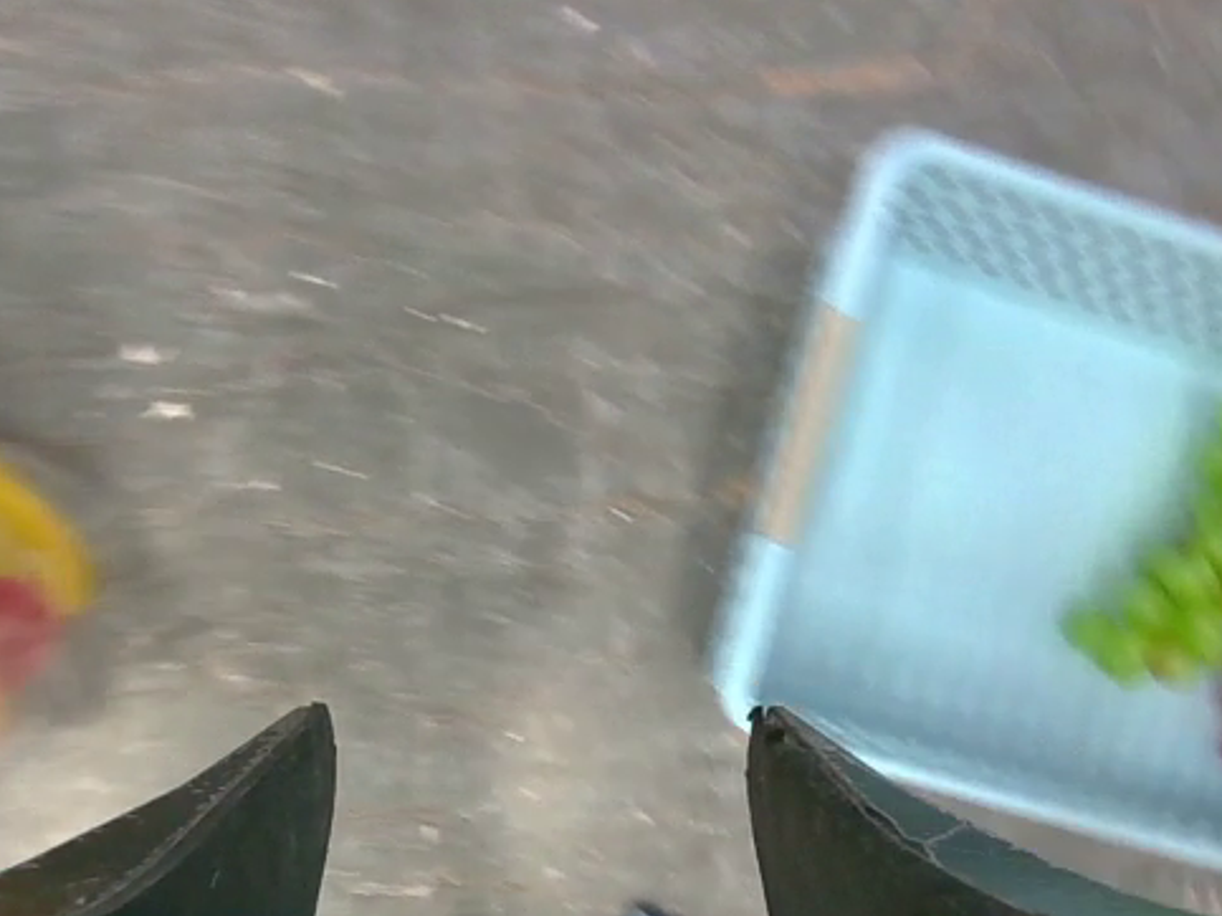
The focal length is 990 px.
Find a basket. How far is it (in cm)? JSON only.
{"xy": [1025, 345], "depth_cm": 41.5}
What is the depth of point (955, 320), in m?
0.412
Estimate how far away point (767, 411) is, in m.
0.409
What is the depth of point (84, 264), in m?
0.383
